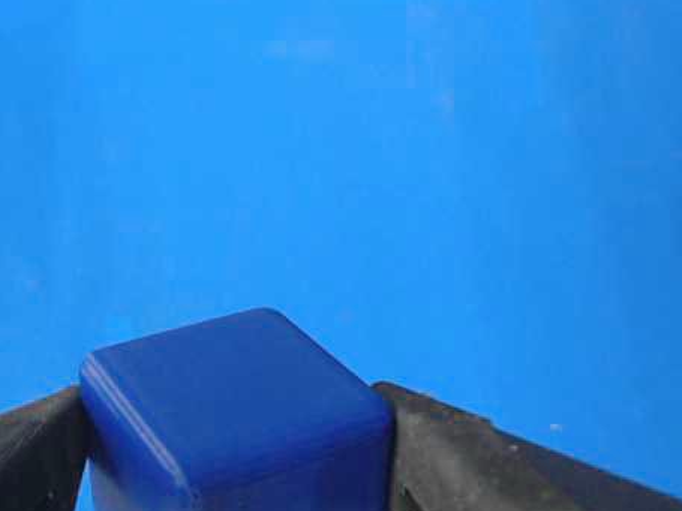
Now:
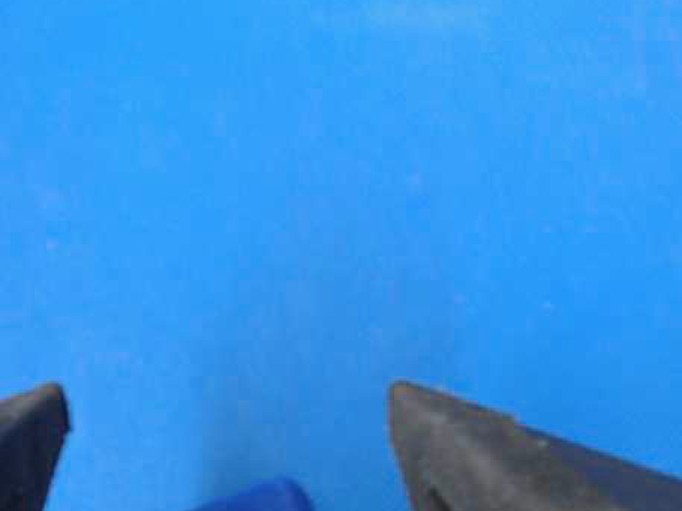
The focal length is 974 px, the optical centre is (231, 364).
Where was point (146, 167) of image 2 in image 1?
[145, 76]
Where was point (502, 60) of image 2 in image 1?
[334, 11]
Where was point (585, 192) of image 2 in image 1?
[379, 81]
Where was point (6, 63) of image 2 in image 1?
[60, 20]
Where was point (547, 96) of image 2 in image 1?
[359, 30]
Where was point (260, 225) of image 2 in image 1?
[209, 105]
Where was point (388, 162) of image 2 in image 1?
[276, 69]
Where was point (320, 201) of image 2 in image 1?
[241, 91]
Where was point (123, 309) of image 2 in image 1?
[140, 152]
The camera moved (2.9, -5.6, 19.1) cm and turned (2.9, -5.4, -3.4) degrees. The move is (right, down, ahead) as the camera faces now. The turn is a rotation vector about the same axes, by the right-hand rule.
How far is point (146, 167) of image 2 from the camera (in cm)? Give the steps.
In image 1: (145, 76)
Lens distortion: small
With the camera's turn undone = (145, 76) rotated by (-2.9, 5.4, 3.4) degrees = (253, 128)
Shift in x = 253 - 146 = 107 px
Pixels from centre = 253 - 231 = 22 px
Depth = (focal length × move right - pixels from centre × move ahead) / shift = (974 × 2.9 - 22 × 19.1) / 107 = (2824.6 - 420.2) / 107 = 2404.4 / 107 = 22.5 cm
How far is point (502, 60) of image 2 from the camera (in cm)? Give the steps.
In image 1: (334, 11)
Lens distortion: small
With the camera's turn undone = (334, 11) rotated by (-2.9, 5.4, 3.4) degrees = (445, 70)
Shift in x = 445 - 502 = -57 px
Pixels from centre = 445 - 231 = 214 px
Depth = (focal length × move right - pixels from centre × move ahead) / shift = (974 × 2.9 - 214 × 19.1) / (-57) = (2824.6 - 4087.4) / (-57) = -1262.8 / (-57) = 22.2 cm
